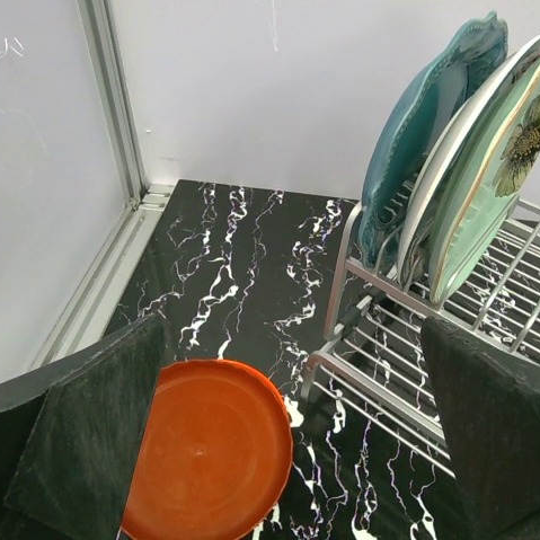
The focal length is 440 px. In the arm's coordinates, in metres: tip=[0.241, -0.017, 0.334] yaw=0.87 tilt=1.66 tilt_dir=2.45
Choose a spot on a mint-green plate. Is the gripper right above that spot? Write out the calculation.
Mint-green plate: pixel (506, 129)
Spot straight below the gripper: below the picture
Gap right in the picture ~ 0.113 m
Gap up in the picture ~ 0.137 m
Picture right, in the arm's axes = (cos(yaw), sin(yaw)) = (cos(0.87), sin(0.87)) = (0.645, 0.764)
Picture up, in the arm's axes = (-sin(yaw), cos(yaw)) = (-0.764, 0.645)
Move = gap right * picture right + gap up * picture up = 0.113 * (0.645, 0.764) + 0.137 * (-0.764, 0.645) = (-0.032, 0.175) m
New position = tip + move = (0.241, -0.017) + (-0.032, 0.175) = (0.209, 0.158) m
Distance to move = sqrt((-0.032)**2 + 0.175**2) = 0.178 m
Lined up (within 0.02 m)? 0.178 >= 0.02, so no
